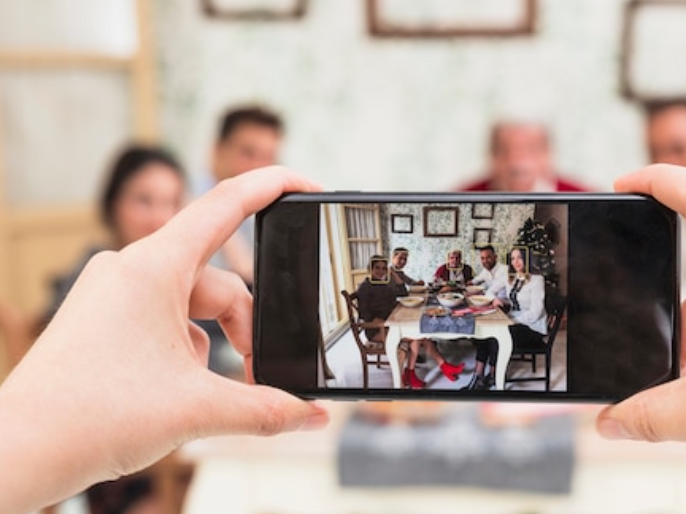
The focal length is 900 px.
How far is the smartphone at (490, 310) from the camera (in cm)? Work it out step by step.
Edge pixels: (252, 294), (679, 299)
Physical size across the view: about 35.4 cm
Size in pixels = sqrt((679 - 252)^2 + (299 - 294)^2) = 427 px
Depth = focal length * physical size / size in pixels = 900 * 35.4 / 427 = 74.6 cm
